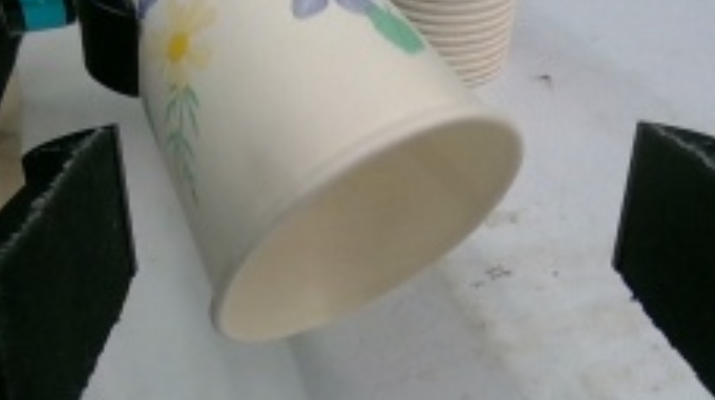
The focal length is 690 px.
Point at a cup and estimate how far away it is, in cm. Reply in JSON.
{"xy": [341, 162], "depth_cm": 10.2}
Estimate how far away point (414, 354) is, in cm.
22.6
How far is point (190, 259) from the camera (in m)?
0.263
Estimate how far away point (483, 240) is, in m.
0.265
